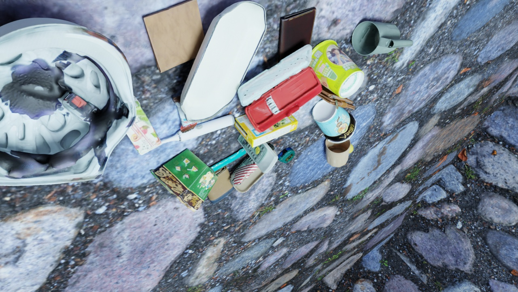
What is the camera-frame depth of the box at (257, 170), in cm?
106.6
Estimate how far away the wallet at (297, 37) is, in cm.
84.4
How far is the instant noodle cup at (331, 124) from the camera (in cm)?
111.3
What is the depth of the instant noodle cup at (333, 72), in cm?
92.9
